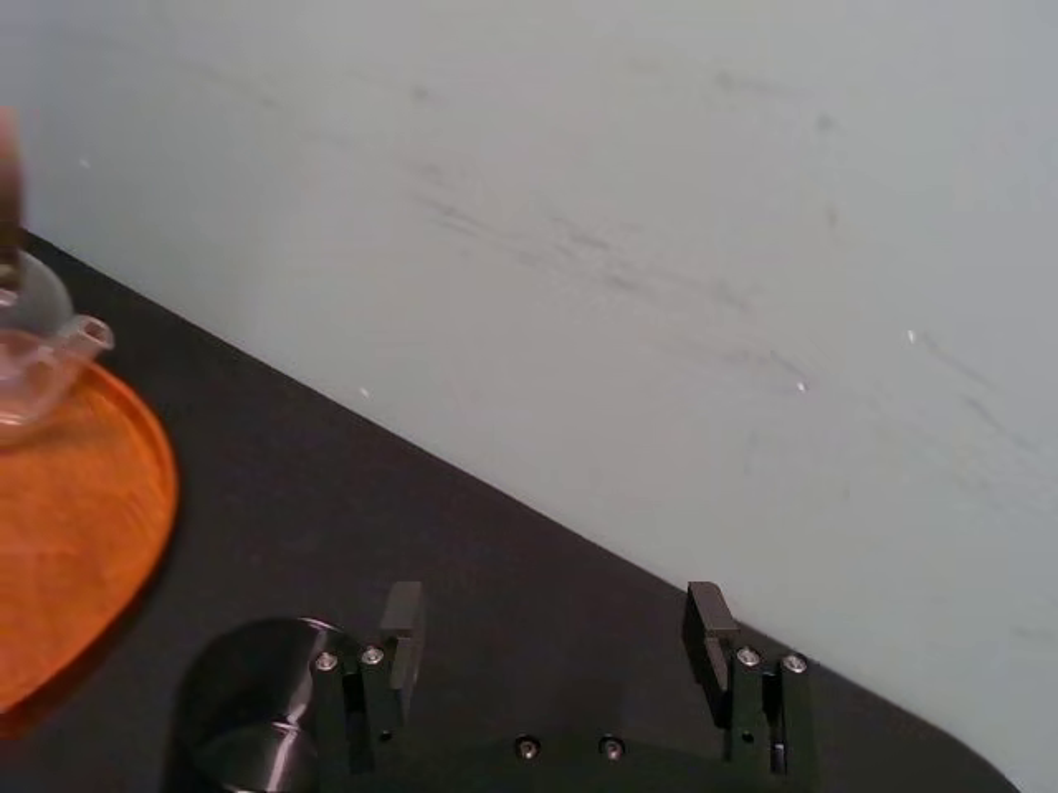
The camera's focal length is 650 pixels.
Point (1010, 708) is 3.0 cm above the table.
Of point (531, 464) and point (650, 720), point (650, 720) is lower.
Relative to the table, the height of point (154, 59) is 17.2 cm.
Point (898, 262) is 23.5 cm above the table.
